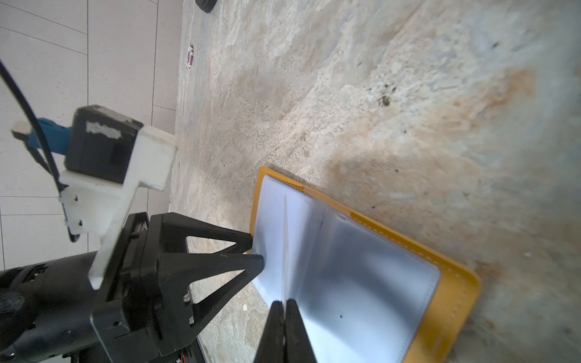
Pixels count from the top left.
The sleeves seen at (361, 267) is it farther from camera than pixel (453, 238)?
Yes
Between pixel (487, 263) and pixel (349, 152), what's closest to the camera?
Pixel (487, 263)
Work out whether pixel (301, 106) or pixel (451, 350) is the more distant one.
Pixel (301, 106)
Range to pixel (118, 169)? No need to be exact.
12 cm
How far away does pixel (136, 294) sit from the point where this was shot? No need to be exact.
13 cm
